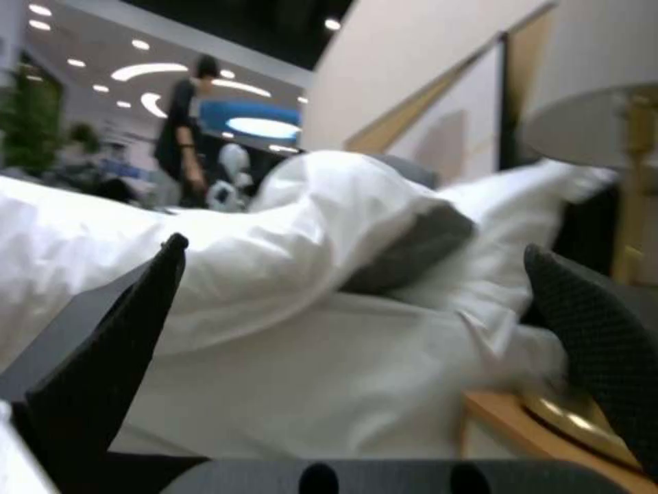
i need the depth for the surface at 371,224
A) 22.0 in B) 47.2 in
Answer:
A
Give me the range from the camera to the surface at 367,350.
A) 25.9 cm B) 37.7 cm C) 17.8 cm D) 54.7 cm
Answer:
D
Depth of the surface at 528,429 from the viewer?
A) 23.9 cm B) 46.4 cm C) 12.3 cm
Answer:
B
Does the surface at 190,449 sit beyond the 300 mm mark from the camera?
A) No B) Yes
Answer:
B
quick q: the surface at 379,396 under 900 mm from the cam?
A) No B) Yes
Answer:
B
